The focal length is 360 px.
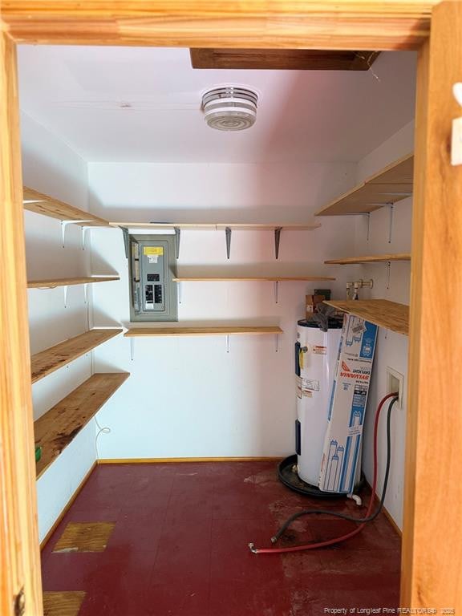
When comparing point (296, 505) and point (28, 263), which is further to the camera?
point (296, 505)

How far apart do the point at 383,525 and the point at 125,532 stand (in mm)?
1717

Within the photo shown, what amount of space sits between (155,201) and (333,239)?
1.54 m

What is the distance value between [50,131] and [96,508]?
2601mm

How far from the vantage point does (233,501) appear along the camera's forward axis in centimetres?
265

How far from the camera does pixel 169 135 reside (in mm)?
2393

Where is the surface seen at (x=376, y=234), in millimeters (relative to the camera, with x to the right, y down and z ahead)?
(1096, -553, 2707)

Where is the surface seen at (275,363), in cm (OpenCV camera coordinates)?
(39, 49, 315)

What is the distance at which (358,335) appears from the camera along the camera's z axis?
2641mm

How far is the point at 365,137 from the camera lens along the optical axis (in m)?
2.42

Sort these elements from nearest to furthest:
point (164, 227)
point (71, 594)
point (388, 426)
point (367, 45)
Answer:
1. point (367, 45)
2. point (71, 594)
3. point (388, 426)
4. point (164, 227)

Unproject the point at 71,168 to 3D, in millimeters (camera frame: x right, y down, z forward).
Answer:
(-1177, -1028, 2656)

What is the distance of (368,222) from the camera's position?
2.86 m

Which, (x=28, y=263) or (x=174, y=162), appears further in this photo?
(x=174, y=162)

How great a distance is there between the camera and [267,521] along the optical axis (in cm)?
243

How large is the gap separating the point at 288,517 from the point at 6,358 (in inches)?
93.5

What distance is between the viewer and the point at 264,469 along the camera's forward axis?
10.1ft

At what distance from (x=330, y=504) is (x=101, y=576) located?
1.59 m

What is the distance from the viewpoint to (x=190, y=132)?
233 centimetres

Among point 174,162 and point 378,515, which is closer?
point 378,515

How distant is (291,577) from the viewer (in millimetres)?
1996

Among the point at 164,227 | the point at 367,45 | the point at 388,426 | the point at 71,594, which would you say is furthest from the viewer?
the point at 164,227

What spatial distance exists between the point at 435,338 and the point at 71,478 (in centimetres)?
281
